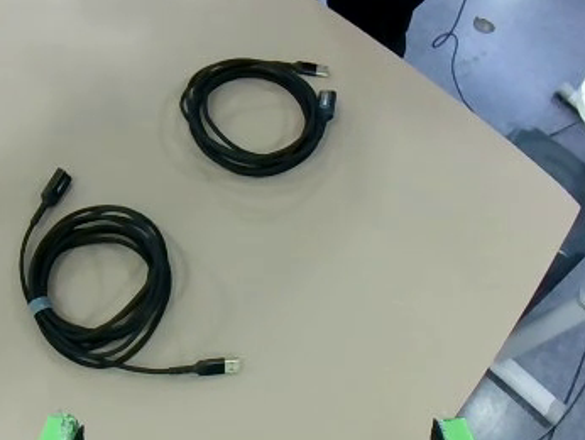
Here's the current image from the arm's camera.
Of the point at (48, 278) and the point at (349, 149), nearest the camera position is the point at (48, 278).
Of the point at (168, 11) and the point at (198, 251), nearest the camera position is the point at (198, 251).
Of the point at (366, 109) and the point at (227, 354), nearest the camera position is the point at (227, 354).
